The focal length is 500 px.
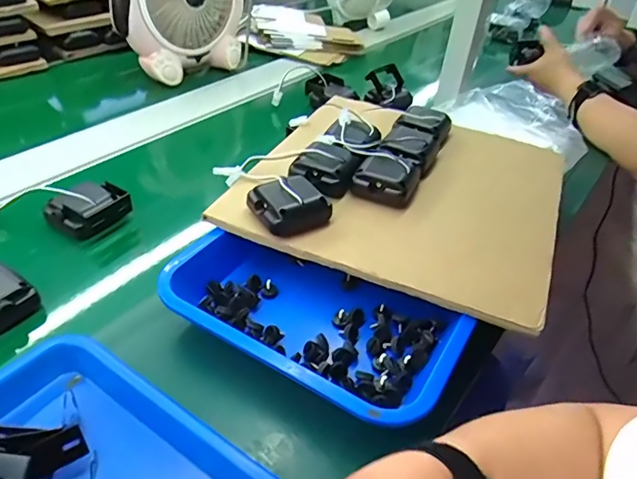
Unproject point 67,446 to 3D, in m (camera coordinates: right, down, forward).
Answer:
(-0.170, 0.141, 0.340)

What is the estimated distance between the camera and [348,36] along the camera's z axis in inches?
41.63

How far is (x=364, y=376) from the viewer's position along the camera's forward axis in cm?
42.1

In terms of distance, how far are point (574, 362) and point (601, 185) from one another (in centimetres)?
48.0

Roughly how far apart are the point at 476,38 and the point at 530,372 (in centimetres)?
76.2

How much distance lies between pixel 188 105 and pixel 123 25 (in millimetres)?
158

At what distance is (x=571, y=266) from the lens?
921mm

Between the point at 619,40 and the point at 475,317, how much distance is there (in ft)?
2.22

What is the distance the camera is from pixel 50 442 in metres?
0.34

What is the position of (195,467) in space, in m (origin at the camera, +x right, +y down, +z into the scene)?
(-0.089, 0.165, 0.361)

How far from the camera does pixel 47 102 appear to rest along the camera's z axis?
976 millimetres

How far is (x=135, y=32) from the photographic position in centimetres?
81.8

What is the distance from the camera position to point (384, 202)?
1.802 ft

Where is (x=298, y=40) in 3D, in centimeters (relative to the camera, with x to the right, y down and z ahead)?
(-4.1, -41.5, 104.2)

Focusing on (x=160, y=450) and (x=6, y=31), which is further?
(x=6, y=31)

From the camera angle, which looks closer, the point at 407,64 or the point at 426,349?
the point at 426,349

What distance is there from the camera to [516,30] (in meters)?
1.30

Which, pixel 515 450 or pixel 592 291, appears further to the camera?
pixel 592 291

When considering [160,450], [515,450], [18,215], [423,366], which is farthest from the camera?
[18,215]

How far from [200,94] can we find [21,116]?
378mm

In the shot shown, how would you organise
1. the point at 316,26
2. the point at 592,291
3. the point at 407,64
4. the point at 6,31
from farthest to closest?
1. the point at 407,64
2. the point at 316,26
3. the point at 592,291
4. the point at 6,31

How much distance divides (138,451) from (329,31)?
0.96 meters

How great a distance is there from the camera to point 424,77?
2062 millimetres
